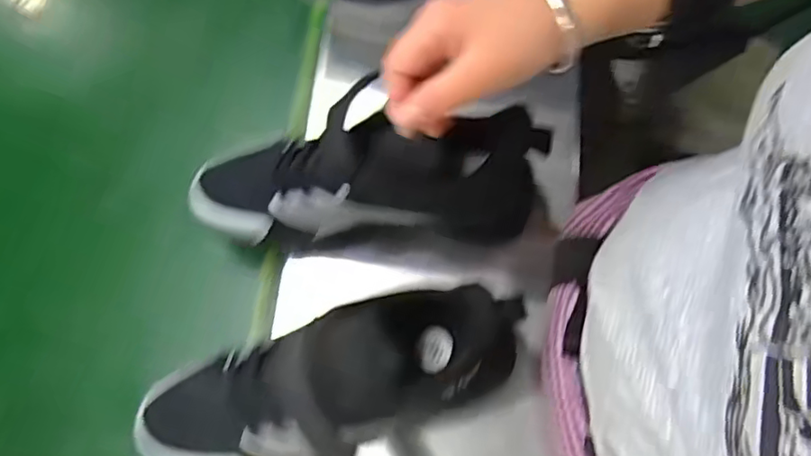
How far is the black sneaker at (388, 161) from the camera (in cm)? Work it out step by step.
Edge pixels: (188, 193), (536, 190)
Actual span parallel to the image plane ≈ 25.7 cm
Apparent span = √((536 − 188)² + (193 − 190)²) = 348 px
Focal length ≈ 590 px
Depth = focal length × actual span ÷ apparent span = 590 × 25.7 ÷ 348 = 43.6 cm
